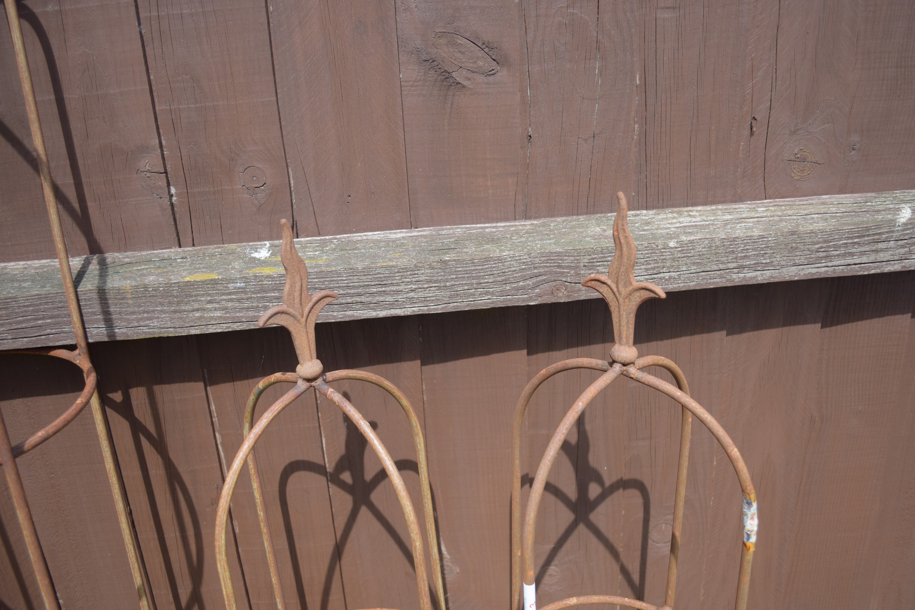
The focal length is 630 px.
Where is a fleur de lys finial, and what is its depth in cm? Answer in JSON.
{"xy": [623, 288], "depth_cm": 57.2}
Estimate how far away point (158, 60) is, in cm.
69.3
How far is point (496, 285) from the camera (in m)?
0.717
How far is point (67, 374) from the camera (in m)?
0.771
